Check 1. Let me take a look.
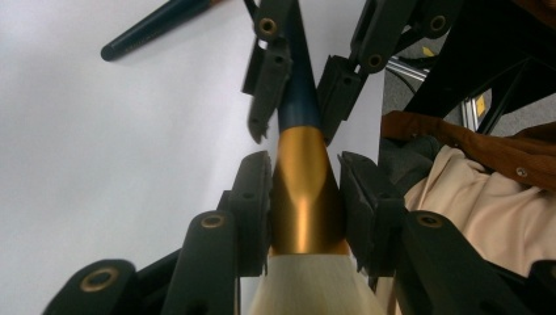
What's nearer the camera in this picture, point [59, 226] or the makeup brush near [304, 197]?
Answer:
the makeup brush near [304, 197]
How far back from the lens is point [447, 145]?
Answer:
388 millimetres
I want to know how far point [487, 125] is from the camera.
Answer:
1079 millimetres
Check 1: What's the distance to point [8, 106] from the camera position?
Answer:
168 millimetres
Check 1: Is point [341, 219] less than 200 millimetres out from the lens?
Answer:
yes
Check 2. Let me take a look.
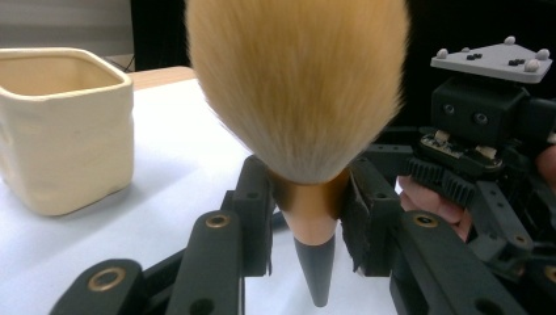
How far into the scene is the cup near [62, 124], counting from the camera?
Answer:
188 millimetres
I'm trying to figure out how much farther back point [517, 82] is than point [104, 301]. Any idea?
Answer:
111 millimetres
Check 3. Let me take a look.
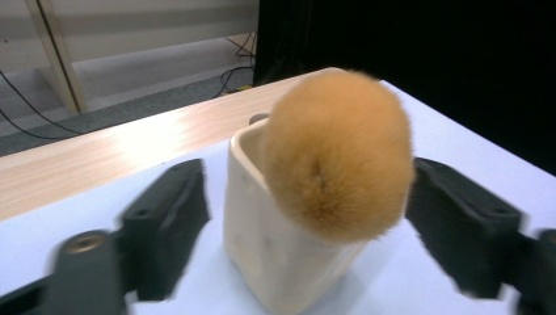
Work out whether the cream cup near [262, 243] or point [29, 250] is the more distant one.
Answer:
point [29, 250]
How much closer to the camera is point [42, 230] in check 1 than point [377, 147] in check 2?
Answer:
47 millimetres
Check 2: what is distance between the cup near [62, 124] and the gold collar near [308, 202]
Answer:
187 millimetres
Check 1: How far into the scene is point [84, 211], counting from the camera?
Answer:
158 millimetres
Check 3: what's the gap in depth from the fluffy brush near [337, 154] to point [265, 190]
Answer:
63 millimetres
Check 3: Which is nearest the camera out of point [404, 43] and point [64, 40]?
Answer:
point [404, 43]
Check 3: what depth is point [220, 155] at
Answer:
295 millimetres
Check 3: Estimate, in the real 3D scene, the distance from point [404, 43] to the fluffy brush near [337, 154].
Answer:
944 millimetres
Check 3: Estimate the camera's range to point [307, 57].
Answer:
1308 millimetres
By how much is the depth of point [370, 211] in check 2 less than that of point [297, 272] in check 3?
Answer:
67 millimetres
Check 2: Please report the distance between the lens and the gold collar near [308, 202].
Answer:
87 millimetres
